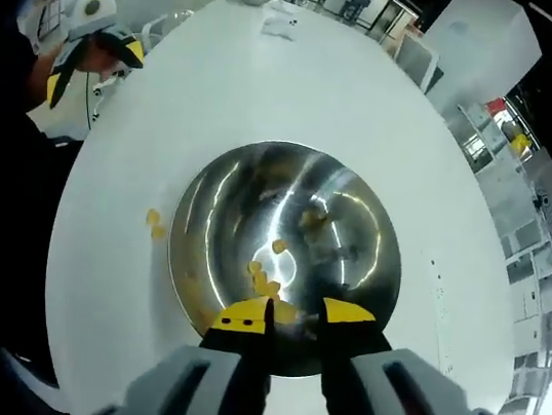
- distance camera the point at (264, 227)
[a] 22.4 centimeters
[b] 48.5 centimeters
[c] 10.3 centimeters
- a
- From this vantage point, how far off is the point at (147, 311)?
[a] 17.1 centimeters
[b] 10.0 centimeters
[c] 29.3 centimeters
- a
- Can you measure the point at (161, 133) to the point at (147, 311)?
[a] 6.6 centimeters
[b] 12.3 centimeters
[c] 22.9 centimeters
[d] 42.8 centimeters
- c
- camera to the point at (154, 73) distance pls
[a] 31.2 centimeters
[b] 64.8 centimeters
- a
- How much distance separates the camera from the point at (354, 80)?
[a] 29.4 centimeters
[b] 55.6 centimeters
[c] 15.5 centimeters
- b
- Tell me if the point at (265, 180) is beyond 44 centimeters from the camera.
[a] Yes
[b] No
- b
